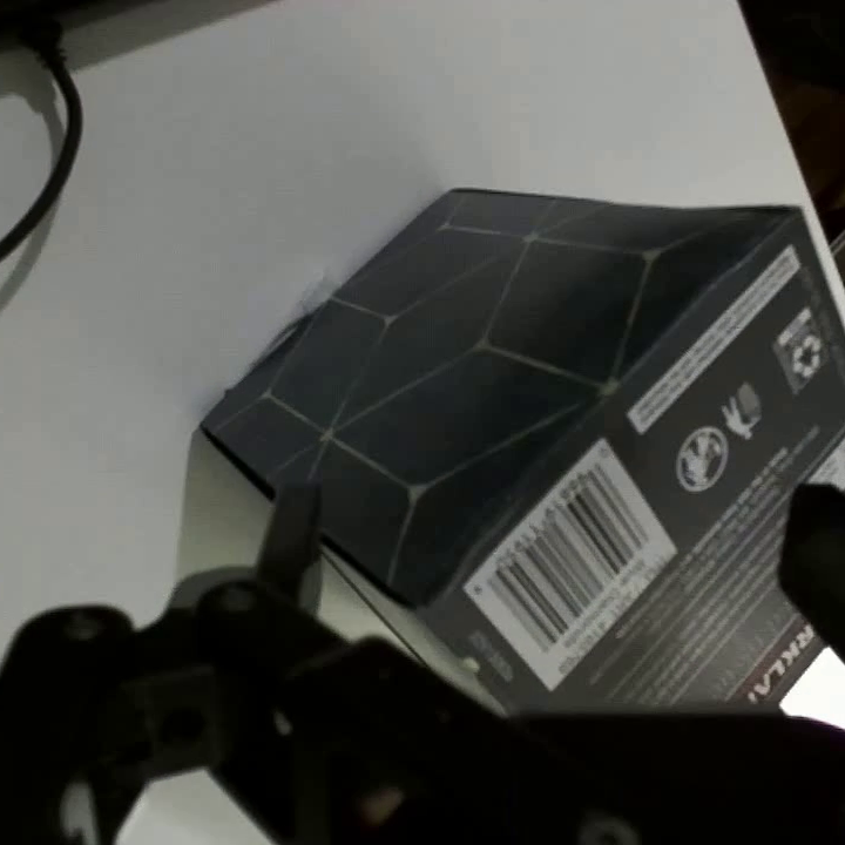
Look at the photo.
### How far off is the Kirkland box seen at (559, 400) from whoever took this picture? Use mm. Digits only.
171

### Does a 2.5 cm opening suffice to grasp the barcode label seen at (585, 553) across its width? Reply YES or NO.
NO

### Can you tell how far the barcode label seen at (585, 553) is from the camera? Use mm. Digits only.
171

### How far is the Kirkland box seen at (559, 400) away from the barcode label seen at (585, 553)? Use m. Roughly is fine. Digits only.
0.03

